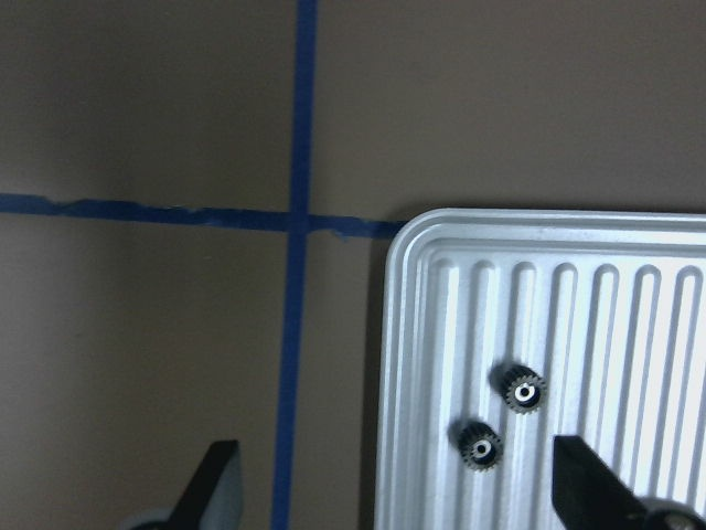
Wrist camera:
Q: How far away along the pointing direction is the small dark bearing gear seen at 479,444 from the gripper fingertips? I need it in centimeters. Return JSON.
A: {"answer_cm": 9.8}
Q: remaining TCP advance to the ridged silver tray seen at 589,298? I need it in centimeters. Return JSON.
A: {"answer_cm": 10.4}
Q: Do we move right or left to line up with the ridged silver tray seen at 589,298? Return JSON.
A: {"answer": "right"}
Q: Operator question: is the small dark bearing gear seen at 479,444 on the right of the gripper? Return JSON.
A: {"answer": true}
